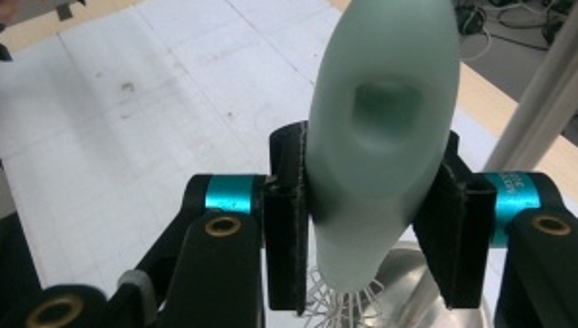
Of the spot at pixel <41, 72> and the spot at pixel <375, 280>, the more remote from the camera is the spot at pixel <41, 72>.
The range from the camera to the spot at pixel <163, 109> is 56.1 cm.
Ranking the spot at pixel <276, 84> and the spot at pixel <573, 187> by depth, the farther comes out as the spot at pixel <276, 84>.
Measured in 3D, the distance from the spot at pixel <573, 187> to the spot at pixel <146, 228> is 48.9 cm.
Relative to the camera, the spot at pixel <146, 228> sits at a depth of 46.5 cm.
